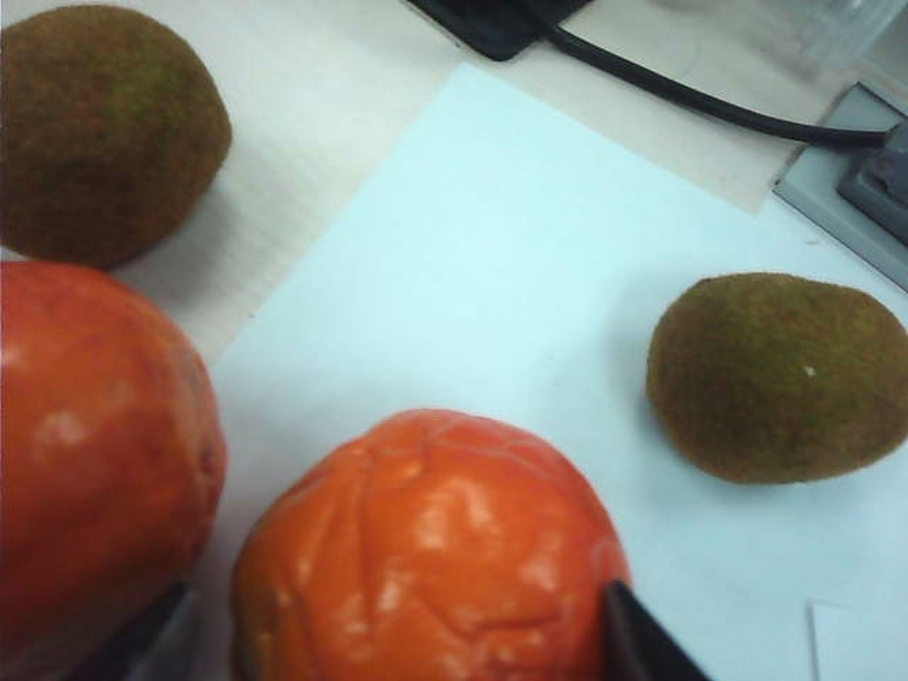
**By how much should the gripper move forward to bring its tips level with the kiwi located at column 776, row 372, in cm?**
6.6 cm

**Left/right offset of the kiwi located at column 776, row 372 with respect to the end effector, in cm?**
Right: 8.2 cm

